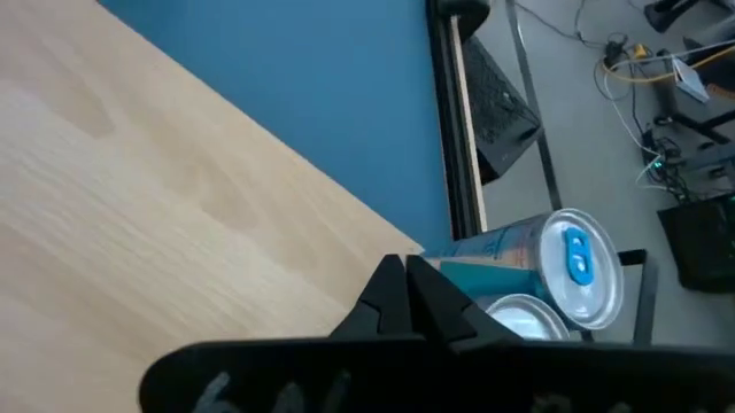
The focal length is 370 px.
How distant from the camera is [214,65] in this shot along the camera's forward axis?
0.292 meters

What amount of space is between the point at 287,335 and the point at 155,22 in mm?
254

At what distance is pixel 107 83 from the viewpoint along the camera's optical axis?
0.734ft

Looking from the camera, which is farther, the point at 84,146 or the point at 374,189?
the point at 374,189

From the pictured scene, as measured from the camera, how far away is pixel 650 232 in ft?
6.543

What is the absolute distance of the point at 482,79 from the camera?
0.874 meters

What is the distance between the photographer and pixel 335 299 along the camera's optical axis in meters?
0.247

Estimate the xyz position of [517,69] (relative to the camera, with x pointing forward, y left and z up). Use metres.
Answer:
(1.908, -0.754, 0.717)

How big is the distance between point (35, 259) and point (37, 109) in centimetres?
8.4

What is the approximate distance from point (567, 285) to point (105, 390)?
0.728 feet

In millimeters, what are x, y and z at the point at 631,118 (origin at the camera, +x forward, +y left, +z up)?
(2281, -1609, 555)

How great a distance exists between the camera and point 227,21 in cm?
31.0

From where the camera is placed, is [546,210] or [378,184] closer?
[378,184]

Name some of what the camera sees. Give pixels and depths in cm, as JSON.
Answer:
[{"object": "silver-and-blue cans", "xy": [540, 266], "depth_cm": 14.8}]

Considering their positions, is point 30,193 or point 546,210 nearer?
point 30,193

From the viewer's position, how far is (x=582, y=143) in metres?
1.964

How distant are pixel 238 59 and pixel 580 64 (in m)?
2.449

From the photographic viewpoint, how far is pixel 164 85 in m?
0.239
